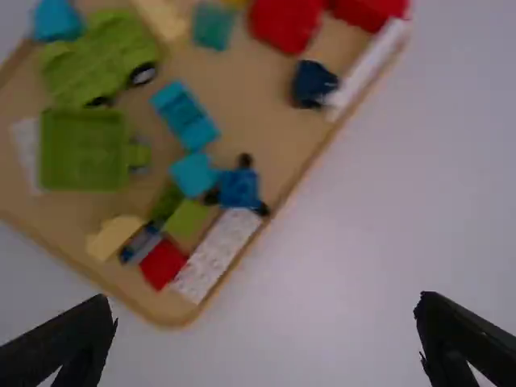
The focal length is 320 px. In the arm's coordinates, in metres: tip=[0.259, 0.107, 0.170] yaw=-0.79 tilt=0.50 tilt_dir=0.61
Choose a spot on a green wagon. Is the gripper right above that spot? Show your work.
Green wagon: pixel (83, 154)
Where the gripper would land: (246, 242)
Error right in the image ≈ -0.130 m
Error up in the image ≈ 0.074 m
Image right, in the arm's axes = (cos(yaw), sin(yaw)) = (cos(-0.79), sin(-0.79)) = (0.704, -0.710)
Image up, in the arm's axes = (-sin(yaw), cos(yaw)) = (0.710, 0.704)
Move = error right * image right + error up * image up = -0.130 * (0.704, -0.710) + 0.074 * (0.710, 0.704) = (-0.039, 0.144) m
Target = tip + move = (0.259, 0.107) + (-0.039, 0.144) = (0.220, 0.251) m
Distance to move = sqrt((-0.039)^2 + 0.144^2) = 0.149 m
Lined up (within 0.02 m)? 0.149 >= 0.02, so no
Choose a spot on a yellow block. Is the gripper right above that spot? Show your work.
Yellow block: pixel (115, 235)
Where the gripper would land: (246, 242)
Error right in the image ≈ -0.109 m
Error up in the image ≈ 0.009 m
Image right, in the arm's axes = (cos(yaw), sin(yaw)) = (cos(-0.79), sin(-0.79)) = (0.704, -0.710)
Image up, in the arm's axes = (-sin(yaw), cos(yaw)) = (0.710, 0.704)
Move = error right * image right + error up * image up = -0.109 * (0.704, -0.710) + 0.009 * (0.710, 0.704) = (-0.070, 0.084) m
Target = tip + move = (0.259, 0.107) + (-0.070, 0.084) = (0.189, 0.191) m
Distance to move = sqrt((-0.070)^2 + 0.084^2) = 0.109 m
Lined up (within 0.02 m)? 0.109 >= 0.02, so no
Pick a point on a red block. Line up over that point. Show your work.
Red block: pixel (163, 263)
Where the gripper would land: (246, 242)
Error right in the image ≈ -0.073 m
Error up in the image ≈ -0.015 m
Image right, in the arm's axes = (cos(yaw), sin(yaw)) = (cos(-0.79), sin(-0.79)) = (0.704, -0.710)
Image up, in the arm's axes = (-sin(yaw), cos(yaw)) = (0.710, 0.704)
Move = error right * image right + error up * image up = -0.073 * (0.704, -0.710) + (-0.015) * (0.710, 0.704) = (-0.062, 0.041) m
Target = tip + move = (0.259, 0.107) + (-0.062, 0.041) = (0.197, 0.148) m
Distance to move = sqrt((-0.062)^2 + 0.041^2) = 0.074 m
Already lined up (within 0.02 m)? 0.074 >= 0.02, so no
